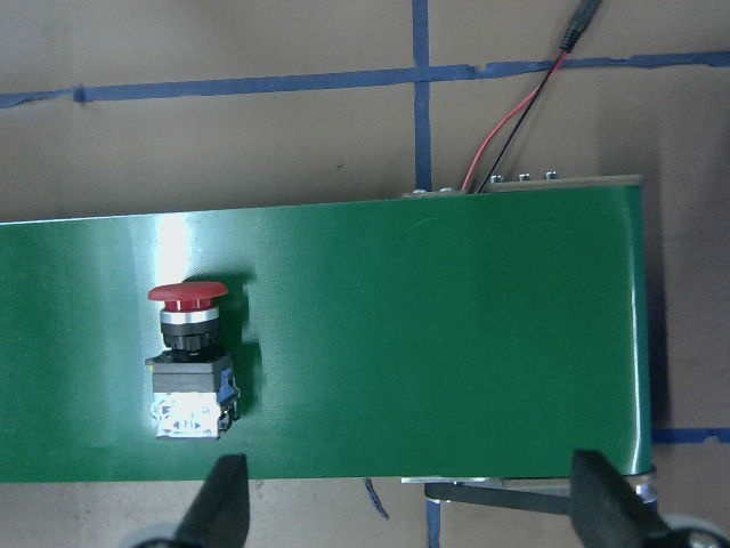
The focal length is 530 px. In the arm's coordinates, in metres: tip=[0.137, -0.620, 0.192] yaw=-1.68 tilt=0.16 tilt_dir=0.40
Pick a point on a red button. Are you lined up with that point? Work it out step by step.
Red button: pixel (188, 296)
Going straight down, the gripper lands at: (408, 387)
Gap right in the picture ≈ -0.113 m
Gap up in the picture ≈ 0.052 m
Picture right, in the arm's axes = (cos(yaw), sin(yaw)) = (cos(-1.68), sin(-1.68)) = (-0.109, -0.994)
Picture up, in the arm's axes = (-sin(yaw), cos(yaw)) = (0.994, -0.109)
Move = gap right × picture right + gap up × picture up = -0.113 × (-0.109, -0.994) + 0.052 × (0.994, -0.109) = (0.064, 0.107) m
Goal = tip + move = (0.137, -0.620) + (0.064, 0.107) = (0.201, -0.513) m
Length of the move = √(0.064² + 0.107²) = 0.125 m
Lined up (within 0.02 m)? 0.125 ≥ 0.02, so no
